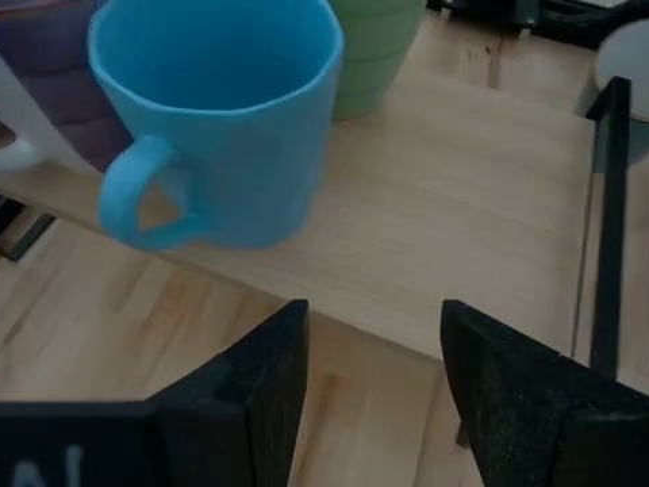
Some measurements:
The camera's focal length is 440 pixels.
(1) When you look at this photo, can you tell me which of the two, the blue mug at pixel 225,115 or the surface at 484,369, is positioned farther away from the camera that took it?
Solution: blue mug at pixel 225,115
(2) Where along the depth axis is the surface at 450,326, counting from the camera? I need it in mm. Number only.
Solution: 98
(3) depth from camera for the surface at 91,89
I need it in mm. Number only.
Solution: 177
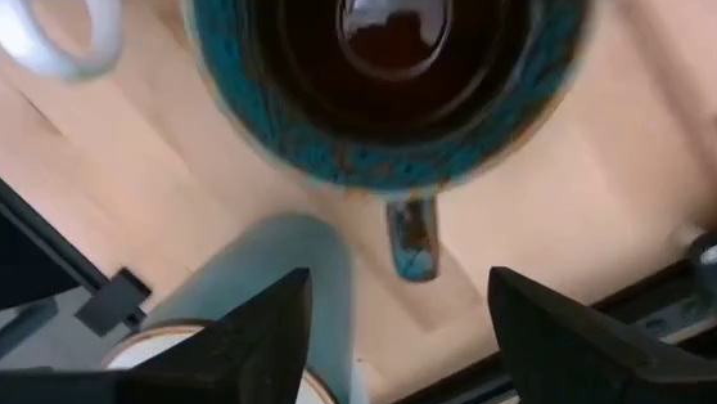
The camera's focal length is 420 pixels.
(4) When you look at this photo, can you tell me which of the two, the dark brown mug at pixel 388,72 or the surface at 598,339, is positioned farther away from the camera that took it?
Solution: dark brown mug at pixel 388,72
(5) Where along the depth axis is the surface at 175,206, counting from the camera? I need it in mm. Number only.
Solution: 255
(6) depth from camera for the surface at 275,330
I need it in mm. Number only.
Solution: 74
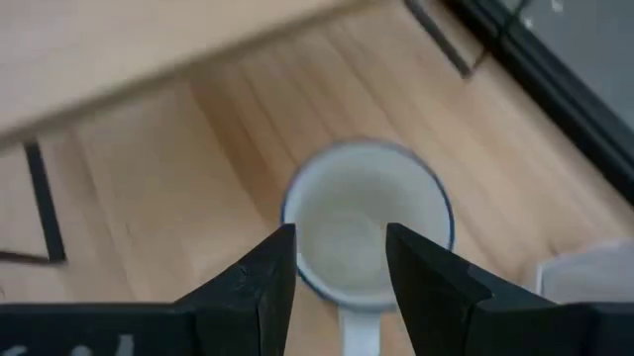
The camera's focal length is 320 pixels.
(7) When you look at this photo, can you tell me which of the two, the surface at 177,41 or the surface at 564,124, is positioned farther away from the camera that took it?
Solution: surface at 564,124
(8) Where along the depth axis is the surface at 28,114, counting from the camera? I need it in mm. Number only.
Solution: 136
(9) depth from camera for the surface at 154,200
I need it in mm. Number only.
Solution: 273
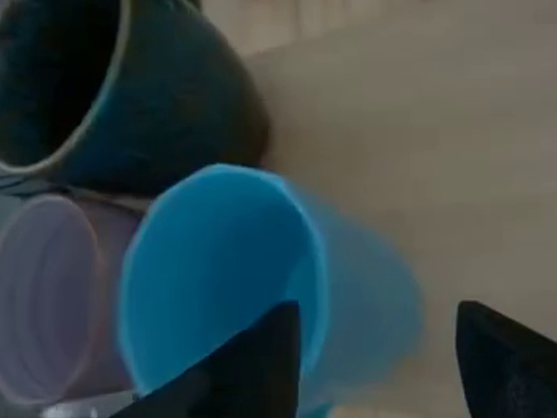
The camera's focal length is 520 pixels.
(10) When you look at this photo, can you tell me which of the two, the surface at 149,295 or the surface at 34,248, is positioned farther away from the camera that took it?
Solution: surface at 34,248
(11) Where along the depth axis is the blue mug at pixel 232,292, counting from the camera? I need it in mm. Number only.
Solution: 210
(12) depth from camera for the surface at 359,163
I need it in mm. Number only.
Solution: 252
